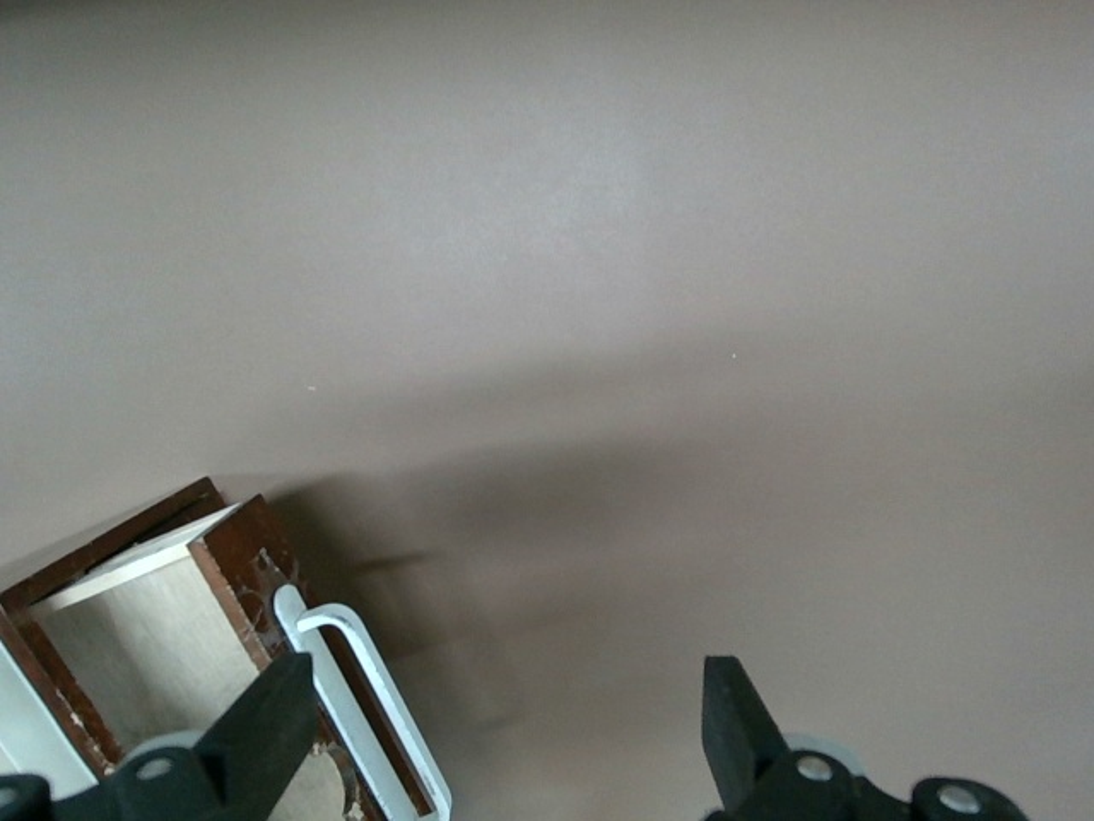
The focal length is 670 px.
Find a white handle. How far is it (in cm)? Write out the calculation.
Position in the image: (301, 623)
Endpoints: (332, 721), (395, 687)
Size in pixels = √((395 - 332)² + (721 - 687)²) = 72 px
Actual size ≈ 4.1 cm
Depth = focal length × actual size / size in pixels = 670 × 4.1 / 72 = 38.2 cm
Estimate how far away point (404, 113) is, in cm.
47.2
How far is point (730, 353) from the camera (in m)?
0.513
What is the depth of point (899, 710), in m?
0.589
